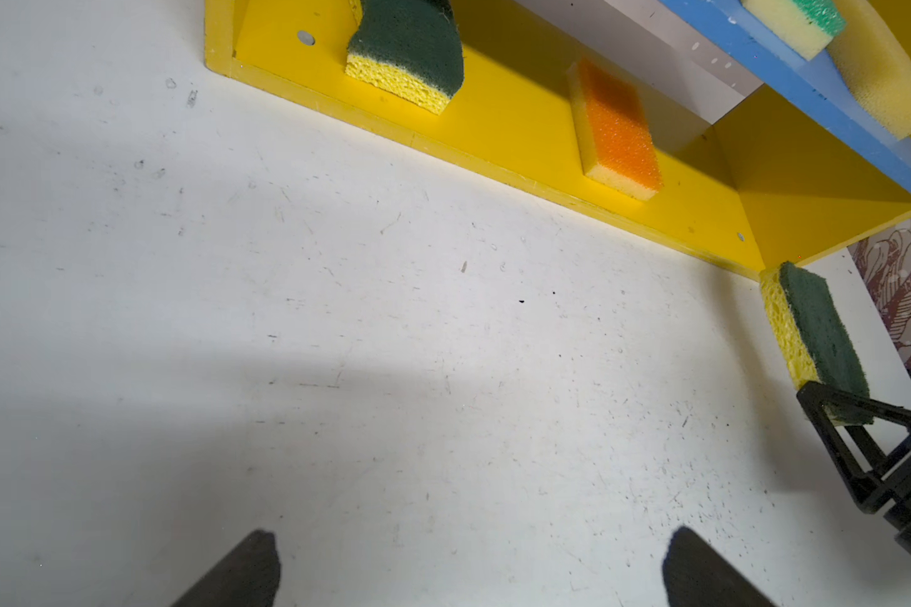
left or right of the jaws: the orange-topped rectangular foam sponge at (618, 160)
right
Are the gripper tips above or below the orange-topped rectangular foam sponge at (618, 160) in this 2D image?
below
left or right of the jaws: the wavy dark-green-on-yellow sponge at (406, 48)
left
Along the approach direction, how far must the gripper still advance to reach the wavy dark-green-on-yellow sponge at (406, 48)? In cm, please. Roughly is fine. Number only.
22
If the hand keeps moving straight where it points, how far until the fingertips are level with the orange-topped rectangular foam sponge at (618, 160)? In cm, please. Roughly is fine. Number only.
28
